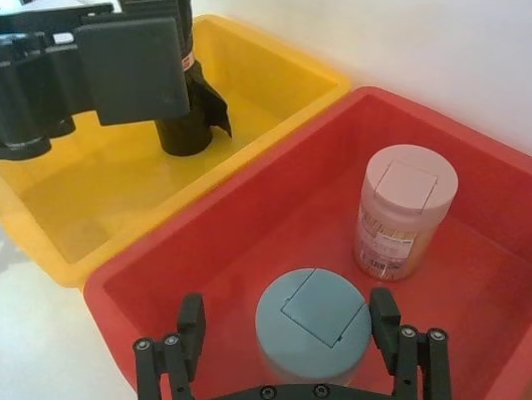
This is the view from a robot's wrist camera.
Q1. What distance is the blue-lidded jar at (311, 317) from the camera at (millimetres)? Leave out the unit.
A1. 159

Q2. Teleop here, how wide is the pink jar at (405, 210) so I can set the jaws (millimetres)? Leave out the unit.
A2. 47

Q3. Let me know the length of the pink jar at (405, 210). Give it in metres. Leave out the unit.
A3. 0.086

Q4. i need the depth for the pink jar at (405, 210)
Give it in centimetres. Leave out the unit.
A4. 20.6

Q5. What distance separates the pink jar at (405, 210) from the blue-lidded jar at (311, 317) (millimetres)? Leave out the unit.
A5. 84

